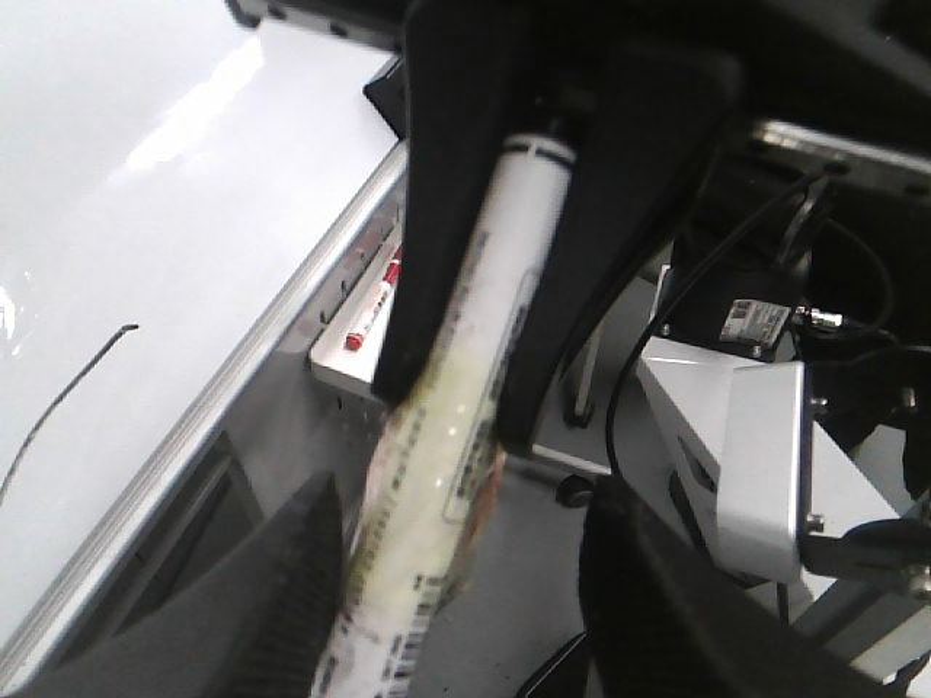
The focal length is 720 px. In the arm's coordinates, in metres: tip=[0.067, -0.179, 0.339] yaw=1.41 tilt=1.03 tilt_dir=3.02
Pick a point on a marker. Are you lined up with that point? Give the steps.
Marker: at (451, 435)
Going straight down, the gripper lands at: (463, 524)
Offset right in the picture ≈ -0.001 m
Offset up in the picture ≈ 0.007 m
Picture right, in the arm's axes = (cos(yaw), sin(yaw)) = (cos(1.41), sin(1.41)) = (0.160, 0.987)
Picture up, in the arm's axes = (-sin(yaw), cos(yaw)) = (-0.987, 0.160)
Move = offset right · picture right + offset up · picture up = -0.001 · (0.160, 0.987) + 0.007 · (-0.987, 0.160) = (-0.007, 0.000) m
Target = tip + move = (0.067, -0.179) + (-0.007, 0.000) = (0.060, -0.179) m
Distance to move = √((-0.007)² + 0.000²) = 0.007 m
Lined up (within 0.02 m)? 0.007 < 0.02, so yes
